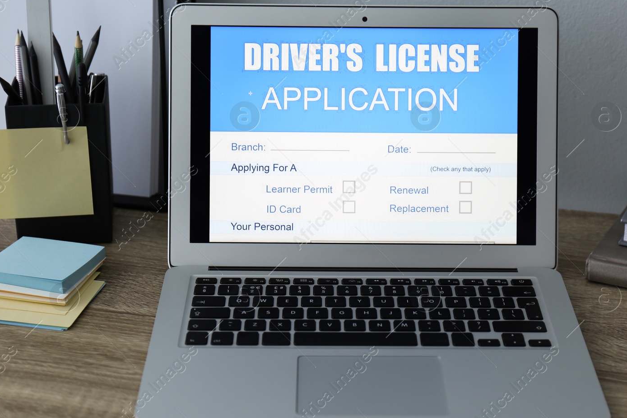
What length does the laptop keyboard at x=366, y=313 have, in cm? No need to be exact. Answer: Roughly 25 cm at its longest.
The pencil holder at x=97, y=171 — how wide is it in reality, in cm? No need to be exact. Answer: Around 9 cm across.
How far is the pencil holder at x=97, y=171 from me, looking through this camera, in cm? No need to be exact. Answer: Roughly 61 cm from the viewpoint.
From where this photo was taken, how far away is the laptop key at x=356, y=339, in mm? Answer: Looks like 493 mm.
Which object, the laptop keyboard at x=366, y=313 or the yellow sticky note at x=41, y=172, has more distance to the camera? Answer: The yellow sticky note is the more distant one.
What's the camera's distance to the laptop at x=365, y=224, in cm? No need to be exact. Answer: Around 57 cm.
